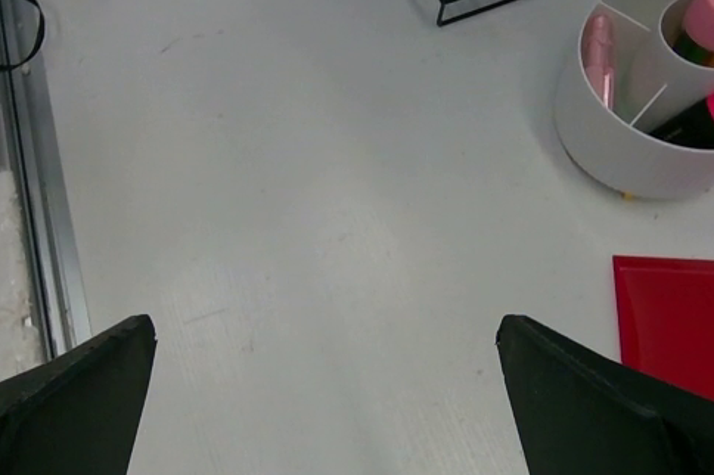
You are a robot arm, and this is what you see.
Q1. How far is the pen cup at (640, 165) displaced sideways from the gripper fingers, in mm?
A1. right: 214

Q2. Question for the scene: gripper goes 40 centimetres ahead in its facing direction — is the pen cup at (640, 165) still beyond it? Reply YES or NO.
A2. NO

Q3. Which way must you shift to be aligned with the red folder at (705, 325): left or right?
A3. right

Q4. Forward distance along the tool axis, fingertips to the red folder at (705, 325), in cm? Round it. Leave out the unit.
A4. 14

